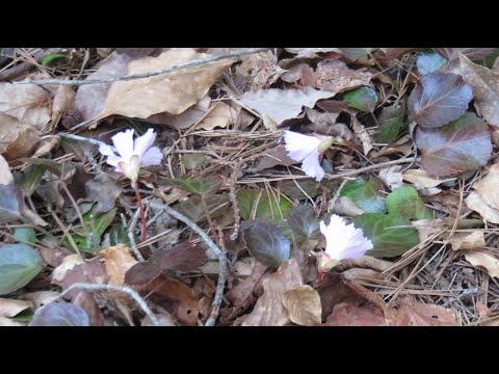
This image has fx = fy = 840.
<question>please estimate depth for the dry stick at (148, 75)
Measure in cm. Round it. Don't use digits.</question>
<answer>Forty-one centimetres</answer>
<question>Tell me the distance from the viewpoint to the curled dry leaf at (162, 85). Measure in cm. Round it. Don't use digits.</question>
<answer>Forty-two centimetres</answer>
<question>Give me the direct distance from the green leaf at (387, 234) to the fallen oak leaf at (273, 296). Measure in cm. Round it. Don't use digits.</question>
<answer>Six centimetres</answer>
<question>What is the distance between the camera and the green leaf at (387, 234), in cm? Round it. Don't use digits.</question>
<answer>Thirty-seven centimetres</answer>
